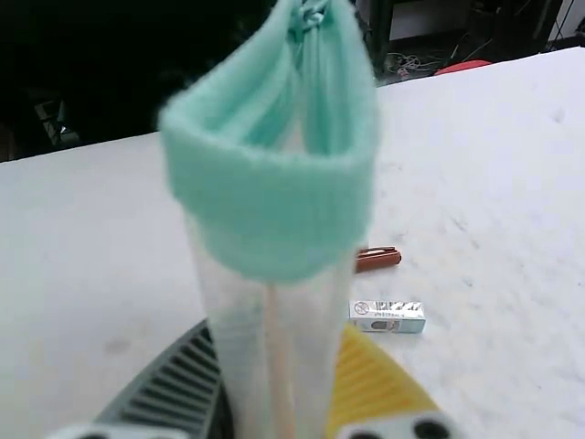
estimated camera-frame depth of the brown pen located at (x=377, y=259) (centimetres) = 33.0
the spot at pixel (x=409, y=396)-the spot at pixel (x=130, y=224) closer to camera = spot at pixel (x=409, y=396)
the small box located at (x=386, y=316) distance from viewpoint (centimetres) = 28.3
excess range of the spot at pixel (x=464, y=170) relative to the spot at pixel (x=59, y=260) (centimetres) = 8.0
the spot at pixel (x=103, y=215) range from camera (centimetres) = 38.5
